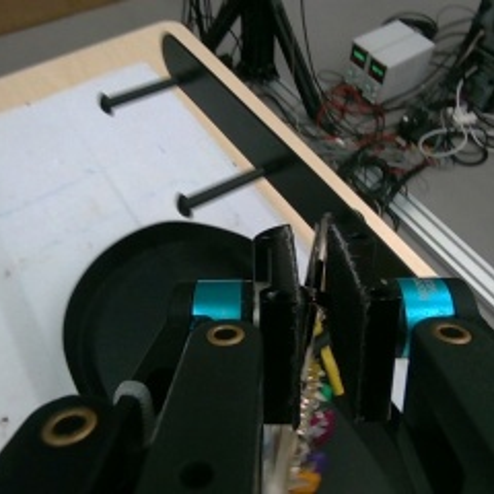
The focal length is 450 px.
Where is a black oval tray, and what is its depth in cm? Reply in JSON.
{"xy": [97, 309], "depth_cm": 33.1}
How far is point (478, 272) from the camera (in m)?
1.098
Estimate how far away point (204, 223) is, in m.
0.338
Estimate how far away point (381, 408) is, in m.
0.083
